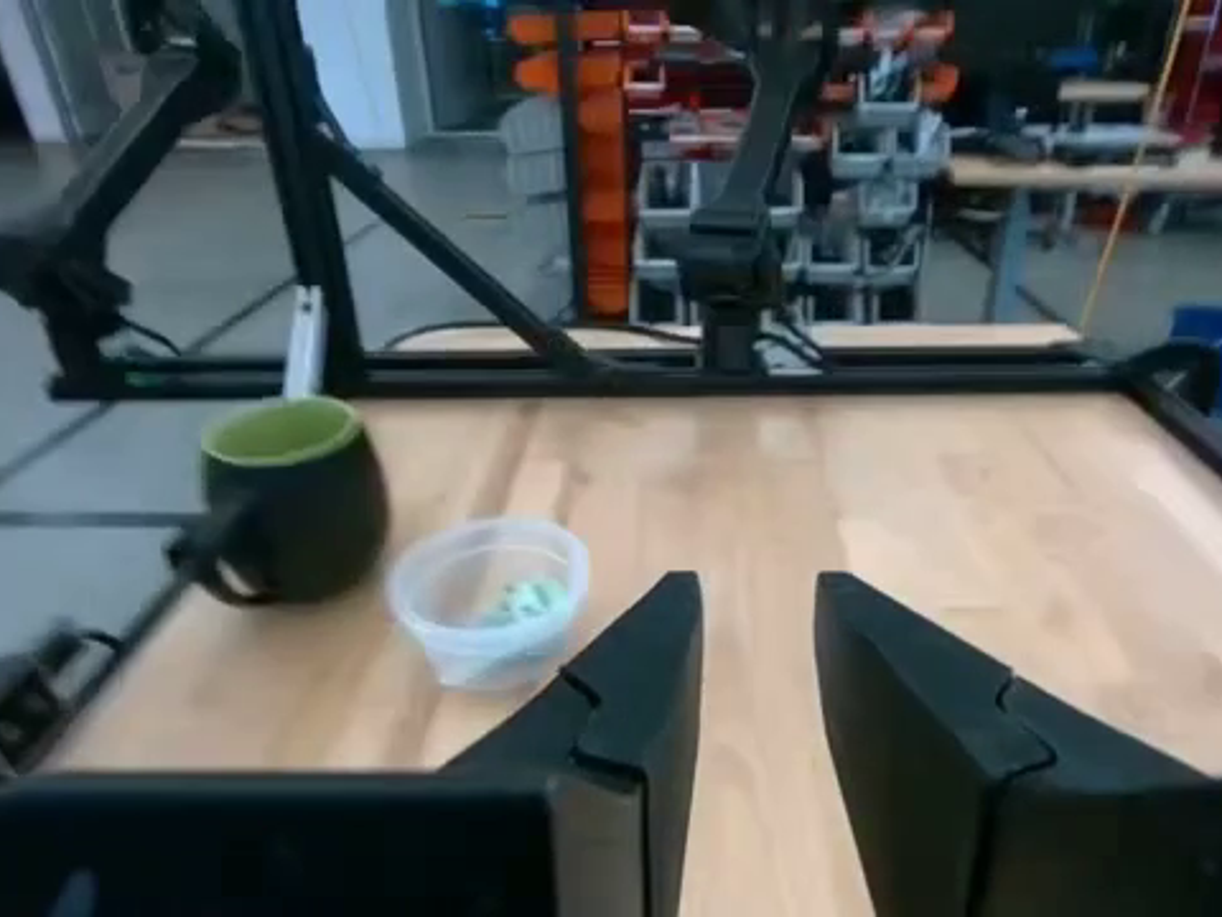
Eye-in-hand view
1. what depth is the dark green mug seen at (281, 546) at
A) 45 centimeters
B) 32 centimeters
A
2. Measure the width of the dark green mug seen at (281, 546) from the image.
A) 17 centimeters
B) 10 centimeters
B
